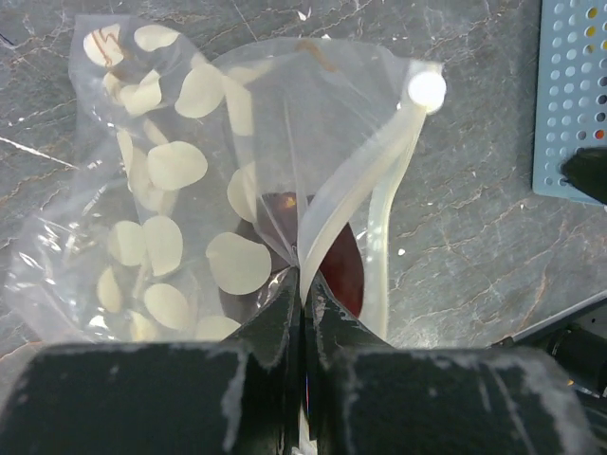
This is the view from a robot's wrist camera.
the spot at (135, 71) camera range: 265 mm.
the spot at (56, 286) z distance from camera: 267 mm.
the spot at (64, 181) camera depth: 257 mm.
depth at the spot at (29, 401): 31 mm.
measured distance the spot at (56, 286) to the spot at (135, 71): 167 mm.
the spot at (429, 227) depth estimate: 367 mm.
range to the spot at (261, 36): 283 mm.
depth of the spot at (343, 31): 304 mm.
